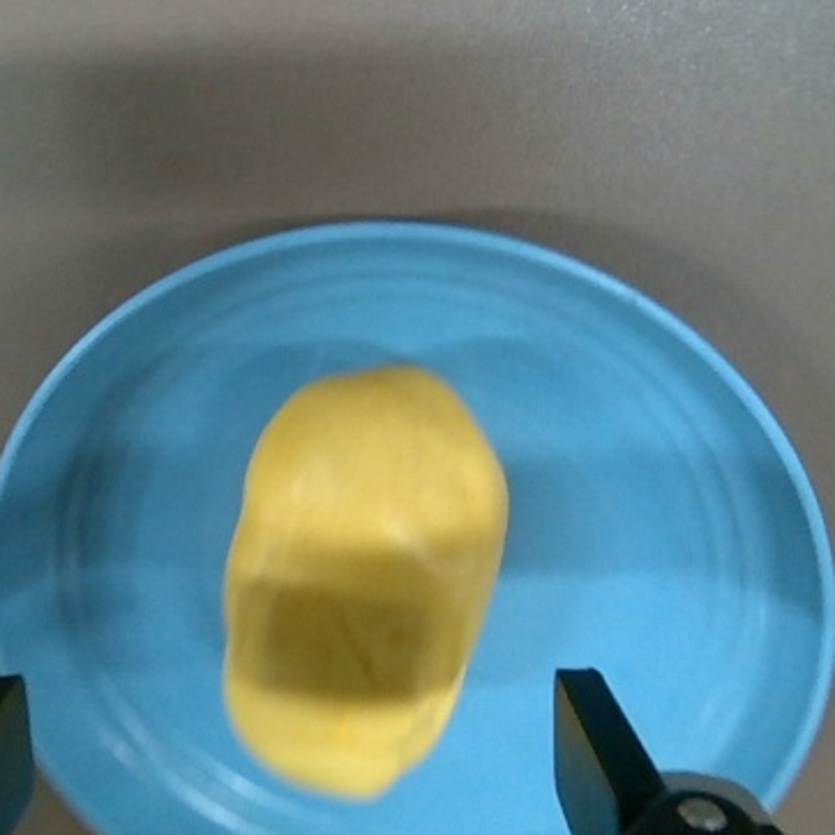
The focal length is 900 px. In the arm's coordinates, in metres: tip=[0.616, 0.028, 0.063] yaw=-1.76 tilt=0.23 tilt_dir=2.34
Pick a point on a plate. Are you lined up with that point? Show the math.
Plate: pixel (665, 568)
Spot straight below the gripper: (304, 648)
Gap right in the picture ≈ 0.079 m
Gap up in the picture ≈ -0.004 m
Picture right, in the arm's axes = (cos(yaw), sin(yaw)) = (cos(-1.76), sin(-1.76)) = (-0.188, -0.982)
Picture up, in the arm's axes = (-sin(yaw), cos(yaw)) = (0.982, -0.188)
Move = gap right · picture right + gap up · picture up = 0.079 · (-0.188, -0.982) + (-0.004) · (0.982, -0.188) = (-0.019, -0.077) m
Target = tip + move = (0.616, 0.028) + (-0.019, -0.077) = (0.597, -0.049) m
Distance to move = √((-0.019)² + (-0.077)²) = 0.079 m
Lined up (within 0.02 m)? 0.079 ≥ 0.02, so no
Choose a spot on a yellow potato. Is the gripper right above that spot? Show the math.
Yellow potato: pixel (370, 540)
Spot straight below the gripper: (304, 648)
Gap right in the picture ≈ 0.014 m
Gap up in the picture ≈ 0.024 m
Picture right, in the arm's axes = (cos(yaw), sin(yaw)) = (cos(-1.76), sin(-1.76)) = (-0.188, -0.982)
Picture up, in the arm's axes = (-sin(yaw), cos(yaw)) = (0.982, -0.188)
Move = gap right · picture right + gap up · picture up = 0.014 · (-0.188, -0.982) + 0.024 · (0.982, -0.188) = (0.021, -0.018) m
Target = tip + move = (0.616, 0.028) + (0.021, -0.018) = (0.637, 0.010) m
Distance to move = √(0.021² + (-0.018)²) = 0.028 m
Lined up (within 0.02 m)? 0.028 ≥ 0.02, so no
